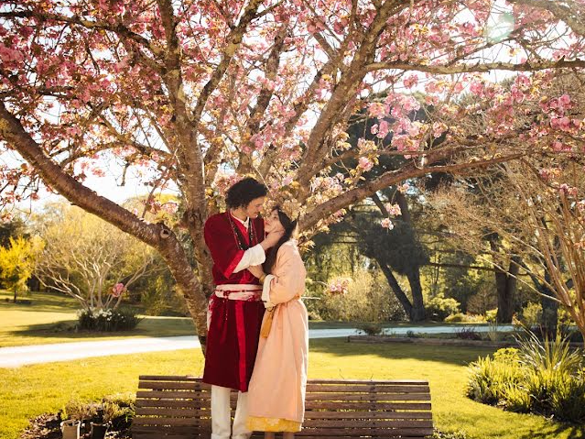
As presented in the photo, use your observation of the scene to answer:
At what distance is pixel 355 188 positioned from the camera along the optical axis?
5076 mm

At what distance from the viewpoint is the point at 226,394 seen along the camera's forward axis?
12.2ft

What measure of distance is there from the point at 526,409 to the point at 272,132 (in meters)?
4.76

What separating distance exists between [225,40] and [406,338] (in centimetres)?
1157

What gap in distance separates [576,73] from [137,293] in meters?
25.7

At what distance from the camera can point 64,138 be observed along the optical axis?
5490 mm

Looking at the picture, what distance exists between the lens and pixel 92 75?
449 cm

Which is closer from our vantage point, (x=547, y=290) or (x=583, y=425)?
(x=583, y=425)

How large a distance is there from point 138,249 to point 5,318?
554 centimetres

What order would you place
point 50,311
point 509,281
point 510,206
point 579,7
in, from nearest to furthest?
point 579,7, point 510,206, point 509,281, point 50,311

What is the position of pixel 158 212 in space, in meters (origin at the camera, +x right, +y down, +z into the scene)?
(-1.14, -0.06, 4.73)

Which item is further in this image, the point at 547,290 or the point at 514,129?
the point at 547,290

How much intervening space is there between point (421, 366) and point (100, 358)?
611 cm

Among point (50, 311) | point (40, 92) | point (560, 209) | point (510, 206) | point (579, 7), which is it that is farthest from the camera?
point (50, 311)

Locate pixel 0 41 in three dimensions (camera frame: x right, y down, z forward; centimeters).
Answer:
(-228, -139, 435)

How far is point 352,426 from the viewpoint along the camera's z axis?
4.00m

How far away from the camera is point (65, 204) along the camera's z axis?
60.4 ft

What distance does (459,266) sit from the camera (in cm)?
2130

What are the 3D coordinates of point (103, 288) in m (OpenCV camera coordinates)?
(-6.90, 2.51, 20.48)

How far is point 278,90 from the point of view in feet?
19.8

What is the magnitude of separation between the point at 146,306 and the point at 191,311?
20.6m

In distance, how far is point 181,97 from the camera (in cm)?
392

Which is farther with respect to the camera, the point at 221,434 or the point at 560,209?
the point at 560,209
